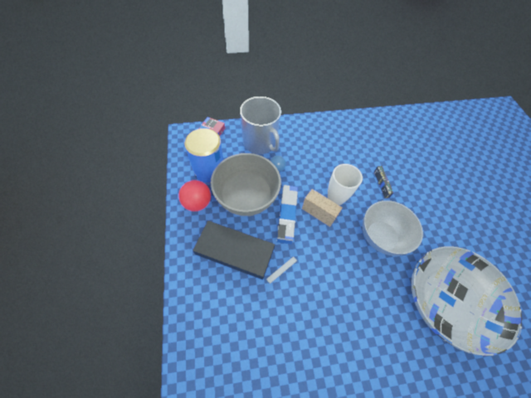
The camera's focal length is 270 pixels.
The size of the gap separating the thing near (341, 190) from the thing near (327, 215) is 0.6 inches.
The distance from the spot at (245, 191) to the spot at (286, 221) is 5.0 inches.
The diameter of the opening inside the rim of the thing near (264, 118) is 3.5 inches.
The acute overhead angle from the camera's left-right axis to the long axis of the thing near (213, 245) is 20 degrees.
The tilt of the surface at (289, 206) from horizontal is 0 degrees.
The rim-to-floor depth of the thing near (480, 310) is 1.6 inches.
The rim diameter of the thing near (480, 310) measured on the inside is 7.2 inches.
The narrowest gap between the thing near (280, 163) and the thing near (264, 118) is 0.4 inches.
